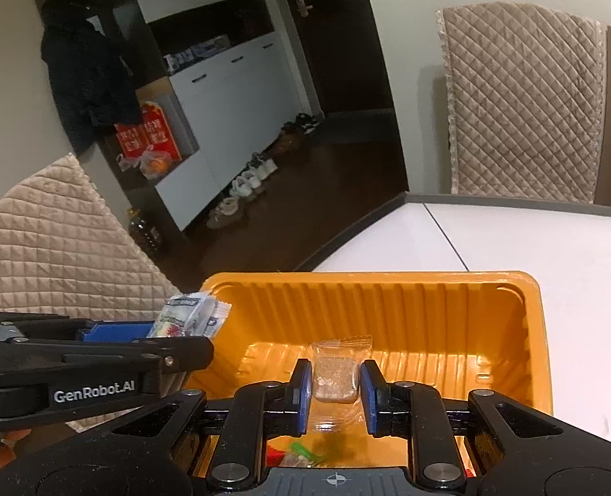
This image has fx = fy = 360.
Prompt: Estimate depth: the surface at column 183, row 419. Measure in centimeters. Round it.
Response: The surface at column 183, row 419 sits about 7 cm away.

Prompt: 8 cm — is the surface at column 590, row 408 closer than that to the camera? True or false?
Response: false

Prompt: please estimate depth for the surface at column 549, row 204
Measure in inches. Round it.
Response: About 14 in from the camera.

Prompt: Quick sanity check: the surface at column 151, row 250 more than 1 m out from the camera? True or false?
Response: true

